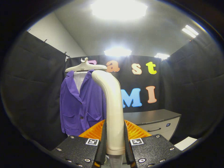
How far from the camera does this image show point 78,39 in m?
2.404

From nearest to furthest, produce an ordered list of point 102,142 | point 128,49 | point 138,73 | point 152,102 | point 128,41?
1. point 102,142
2. point 152,102
3. point 138,73
4. point 128,41
5. point 128,49

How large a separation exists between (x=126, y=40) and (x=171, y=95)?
2737 millimetres

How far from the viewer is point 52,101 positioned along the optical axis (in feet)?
2.601

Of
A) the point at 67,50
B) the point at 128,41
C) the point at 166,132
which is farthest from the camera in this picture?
the point at 128,41

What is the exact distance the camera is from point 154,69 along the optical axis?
114.5cm

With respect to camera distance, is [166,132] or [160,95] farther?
[160,95]

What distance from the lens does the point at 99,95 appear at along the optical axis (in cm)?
50.1

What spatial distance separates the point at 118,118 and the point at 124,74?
42.38 inches

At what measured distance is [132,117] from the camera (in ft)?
1.739

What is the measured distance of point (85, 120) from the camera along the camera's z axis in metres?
0.417

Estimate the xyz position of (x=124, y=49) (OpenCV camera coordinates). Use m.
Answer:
(0.545, -1.812, 3.093)

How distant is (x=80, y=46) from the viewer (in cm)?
293.4

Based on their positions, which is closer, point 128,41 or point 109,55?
point 109,55

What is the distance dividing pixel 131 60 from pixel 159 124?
3.782ft

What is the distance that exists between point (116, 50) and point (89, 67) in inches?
120.81

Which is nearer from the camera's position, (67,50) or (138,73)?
(138,73)

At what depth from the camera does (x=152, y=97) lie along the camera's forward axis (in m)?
1.020

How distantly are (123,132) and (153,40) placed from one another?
3295mm

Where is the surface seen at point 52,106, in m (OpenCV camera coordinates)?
(-0.819, 0.330, 0.754)

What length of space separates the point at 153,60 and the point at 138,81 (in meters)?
0.598

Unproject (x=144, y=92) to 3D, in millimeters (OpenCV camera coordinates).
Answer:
(486, 141, 1047)

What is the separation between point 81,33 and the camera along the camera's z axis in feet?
6.992
